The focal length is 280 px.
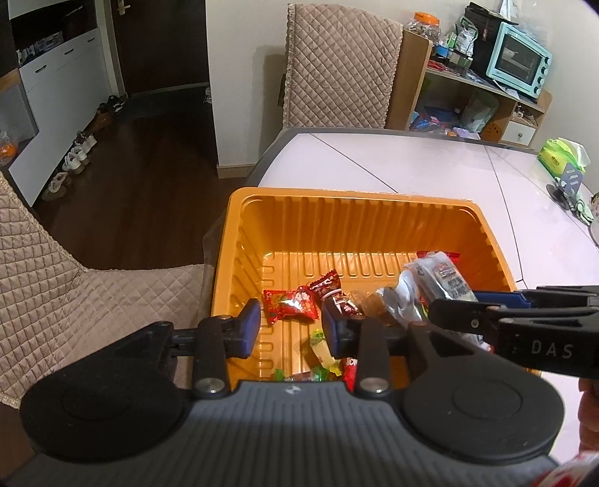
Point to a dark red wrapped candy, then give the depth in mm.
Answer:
(330,289), 254 mm

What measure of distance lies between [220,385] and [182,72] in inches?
113.09

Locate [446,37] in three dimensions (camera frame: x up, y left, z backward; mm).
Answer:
(977, -755, -945)

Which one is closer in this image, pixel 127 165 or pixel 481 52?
pixel 481 52

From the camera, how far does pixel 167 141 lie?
1.73m

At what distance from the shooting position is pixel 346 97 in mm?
984

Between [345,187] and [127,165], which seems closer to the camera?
[345,187]

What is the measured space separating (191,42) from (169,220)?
1852mm

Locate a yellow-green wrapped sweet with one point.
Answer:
(323, 350)

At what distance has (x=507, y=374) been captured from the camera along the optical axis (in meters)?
0.05

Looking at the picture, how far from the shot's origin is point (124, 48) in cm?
188.7

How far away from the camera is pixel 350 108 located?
3.346 feet

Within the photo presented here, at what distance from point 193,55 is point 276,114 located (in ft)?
5.22

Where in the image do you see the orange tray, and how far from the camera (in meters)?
[352, 204], 0.267 meters

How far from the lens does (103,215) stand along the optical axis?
128.6cm

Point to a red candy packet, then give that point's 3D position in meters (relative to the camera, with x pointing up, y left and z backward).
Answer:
(289, 304), at (-0.059, 0.002, -0.241)

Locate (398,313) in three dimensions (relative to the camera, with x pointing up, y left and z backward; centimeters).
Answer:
(-7.0, -9.7, -23.5)

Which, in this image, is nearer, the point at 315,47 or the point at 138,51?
the point at 315,47

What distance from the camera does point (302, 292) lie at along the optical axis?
9.91 inches

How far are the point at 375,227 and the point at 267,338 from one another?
155mm

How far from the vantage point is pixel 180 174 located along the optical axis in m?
1.50
